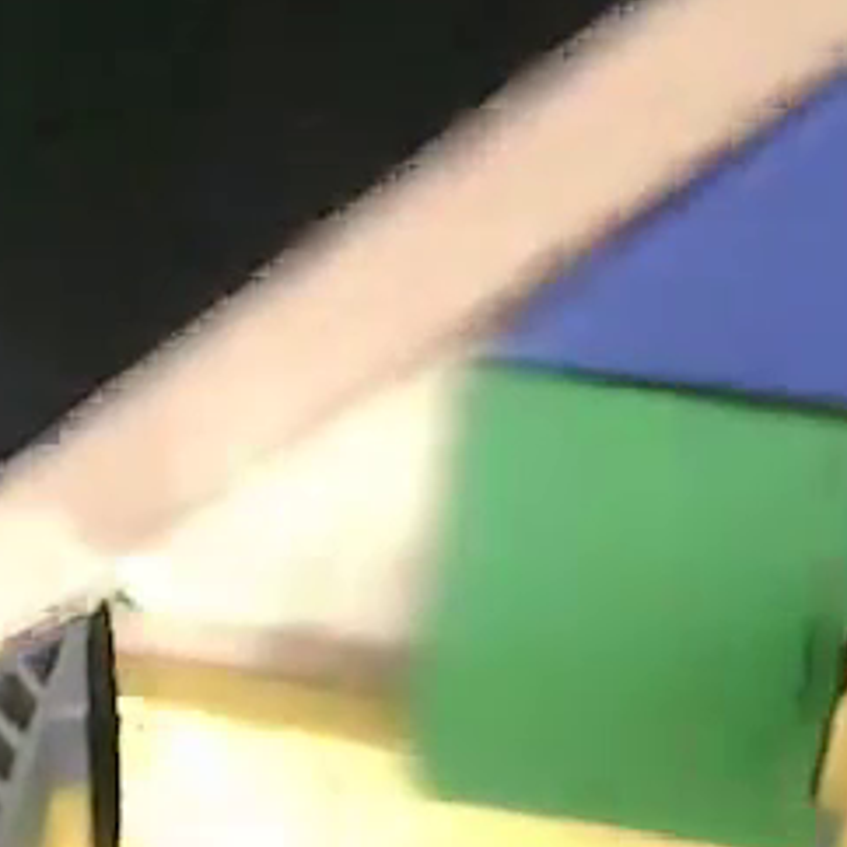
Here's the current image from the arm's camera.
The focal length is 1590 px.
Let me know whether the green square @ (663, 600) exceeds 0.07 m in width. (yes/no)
no

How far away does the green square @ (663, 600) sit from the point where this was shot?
Somewhere near 13.1 cm.

